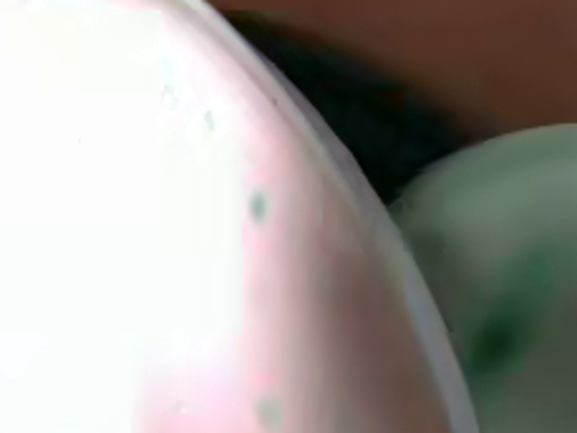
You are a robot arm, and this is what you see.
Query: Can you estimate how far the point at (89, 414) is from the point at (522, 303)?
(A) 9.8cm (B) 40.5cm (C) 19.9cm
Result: C
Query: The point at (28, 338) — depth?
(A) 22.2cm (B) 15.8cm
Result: B
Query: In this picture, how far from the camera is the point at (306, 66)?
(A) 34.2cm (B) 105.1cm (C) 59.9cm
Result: A
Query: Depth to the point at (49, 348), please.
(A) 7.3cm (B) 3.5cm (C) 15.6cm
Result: C
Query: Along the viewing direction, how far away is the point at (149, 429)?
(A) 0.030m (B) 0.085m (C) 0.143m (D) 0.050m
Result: C
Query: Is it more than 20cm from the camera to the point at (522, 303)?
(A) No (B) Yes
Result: B
